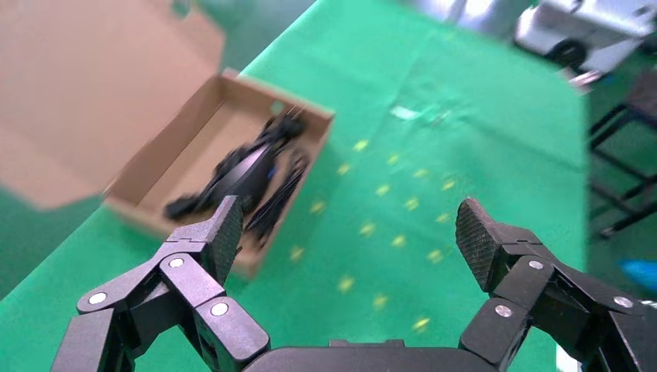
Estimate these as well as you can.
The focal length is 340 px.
From the viewpoint of this photo, the point at (387, 149) is 0.51m away.
The distance from the camera to the point at (562, 45) is 1.70m.
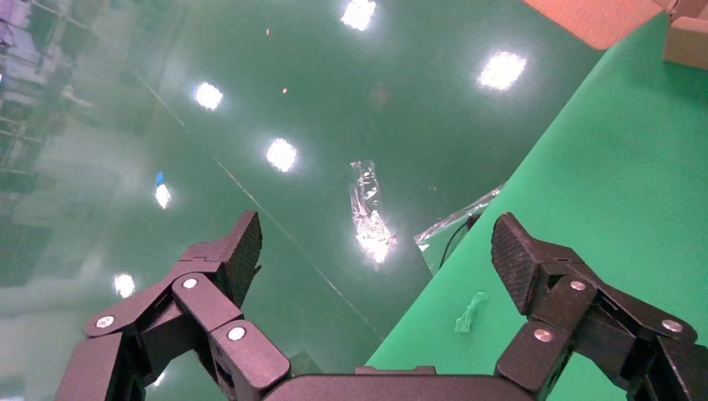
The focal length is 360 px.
From the viewpoint of this photo, the point at (54, 57) is 0.76m away.
The distance from the camera to the point at (200, 261) is 0.12m.
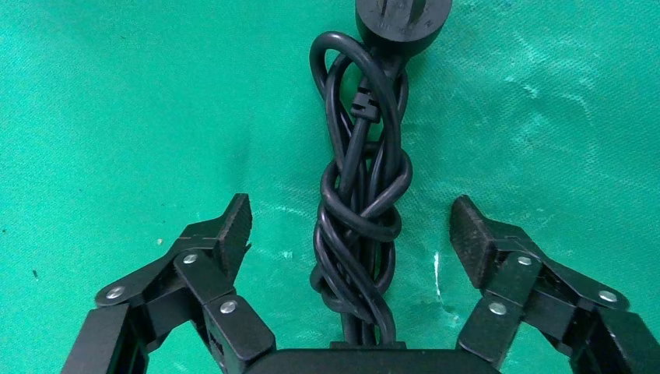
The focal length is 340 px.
From the viewpoint of this photo, the point at (204, 106) is 0.18m away.
The distance from the camera to the point at (152, 125) is 0.19m.
